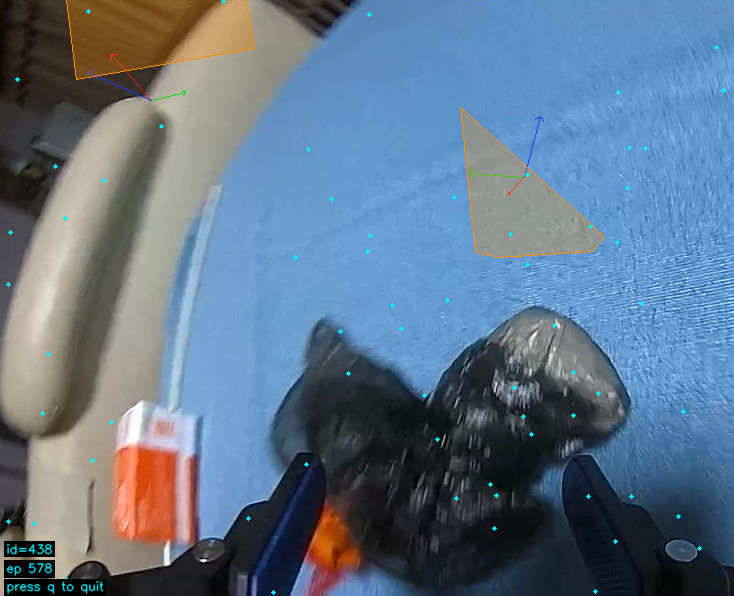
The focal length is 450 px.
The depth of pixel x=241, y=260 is 0.470 m.
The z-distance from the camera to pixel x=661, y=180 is 0.154 m.
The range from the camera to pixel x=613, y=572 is 0.066 m.
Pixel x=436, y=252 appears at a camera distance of 0.243 m.
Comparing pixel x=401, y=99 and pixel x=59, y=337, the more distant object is pixel x=59, y=337.
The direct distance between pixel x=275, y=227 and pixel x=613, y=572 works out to 0.406 m.
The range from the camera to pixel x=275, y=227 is 0.429 m.
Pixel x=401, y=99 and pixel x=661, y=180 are 0.232 m apart.
